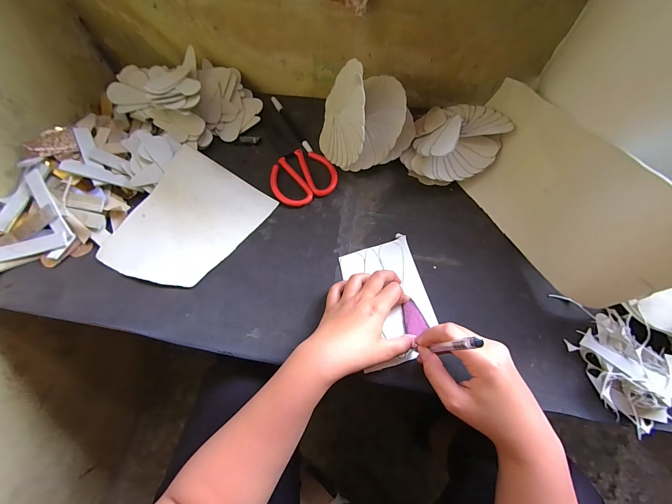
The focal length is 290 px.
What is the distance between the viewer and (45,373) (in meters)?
0.51

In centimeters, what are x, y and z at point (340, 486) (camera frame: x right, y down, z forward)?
(1.0, 52.4, 64.4)

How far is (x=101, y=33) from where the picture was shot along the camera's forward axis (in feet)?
1.60

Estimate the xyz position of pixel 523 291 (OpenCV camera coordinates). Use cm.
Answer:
(23.9, 5.1, 37.0)

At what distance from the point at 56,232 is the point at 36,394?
32.3 centimetres

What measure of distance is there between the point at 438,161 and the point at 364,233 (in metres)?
0.15

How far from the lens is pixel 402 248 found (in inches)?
15.61

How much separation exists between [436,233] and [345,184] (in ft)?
0.50

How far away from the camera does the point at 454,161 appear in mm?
416

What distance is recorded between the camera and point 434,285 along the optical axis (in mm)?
375

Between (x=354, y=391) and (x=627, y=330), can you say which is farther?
(x=354, y=391)

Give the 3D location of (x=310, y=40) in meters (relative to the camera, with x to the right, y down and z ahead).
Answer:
(-0.038, -0.320, 0.438)

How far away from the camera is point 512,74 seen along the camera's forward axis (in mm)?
428

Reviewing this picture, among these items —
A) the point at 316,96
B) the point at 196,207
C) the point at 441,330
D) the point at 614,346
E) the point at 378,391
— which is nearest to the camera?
the point at 441,330

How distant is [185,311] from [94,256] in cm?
16.8

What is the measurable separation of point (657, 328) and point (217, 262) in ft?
1.67

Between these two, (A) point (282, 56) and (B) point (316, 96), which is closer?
(A) point (282, 56)

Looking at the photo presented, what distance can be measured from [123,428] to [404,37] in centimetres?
97.1

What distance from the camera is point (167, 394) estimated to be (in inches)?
29.67

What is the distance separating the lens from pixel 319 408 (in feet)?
2.37

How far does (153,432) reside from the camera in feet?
2.40

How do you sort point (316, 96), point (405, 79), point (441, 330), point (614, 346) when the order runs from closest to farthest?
point (441, 330) < point (614, 346) < point (405, 79) < point (316, 96)

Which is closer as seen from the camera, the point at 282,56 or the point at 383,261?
the point at 383,261
